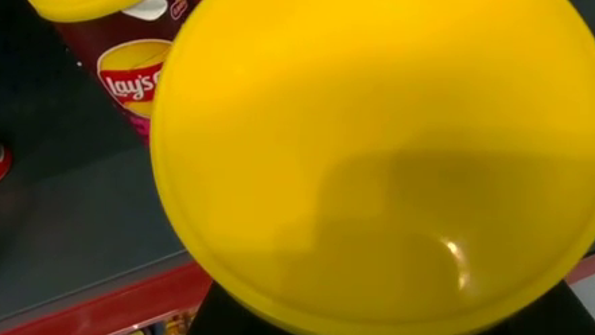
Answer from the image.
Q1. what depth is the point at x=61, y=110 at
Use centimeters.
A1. About 51.3 cm.

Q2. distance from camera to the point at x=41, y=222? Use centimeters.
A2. Approximately 41.7 cm.

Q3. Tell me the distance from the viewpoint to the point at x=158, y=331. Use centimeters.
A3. Looks like 74.1 cm.

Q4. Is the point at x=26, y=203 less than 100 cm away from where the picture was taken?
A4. yes

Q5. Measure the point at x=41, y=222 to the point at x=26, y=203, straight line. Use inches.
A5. Estimated: 1.3 in.

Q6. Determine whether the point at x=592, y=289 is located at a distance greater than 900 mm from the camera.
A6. yes

